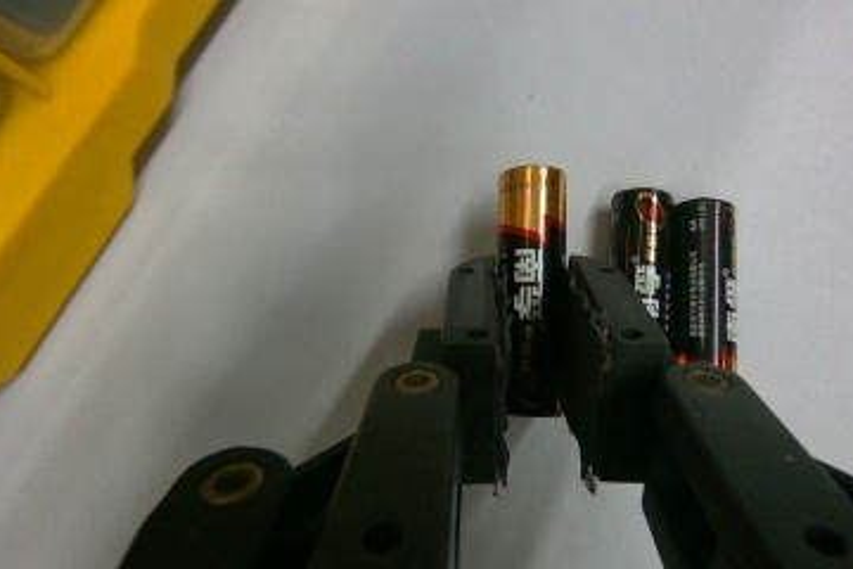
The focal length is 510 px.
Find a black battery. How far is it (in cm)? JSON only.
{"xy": [640, 205], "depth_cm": 11.1}
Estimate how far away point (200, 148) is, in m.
0.126
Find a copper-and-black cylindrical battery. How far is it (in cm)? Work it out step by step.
Location: (534, 183)
Edge pixels: (533, 167), (533, 416)
Apparent size = 416 − 167 = 249 px
Physical size ≈ 4.4 cm
Depth = focal length × physical size ÷ apparent size = 510 × 4.4 ÷ 249 = 9.0 cm
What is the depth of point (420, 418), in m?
0.060
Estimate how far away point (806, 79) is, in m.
0.132
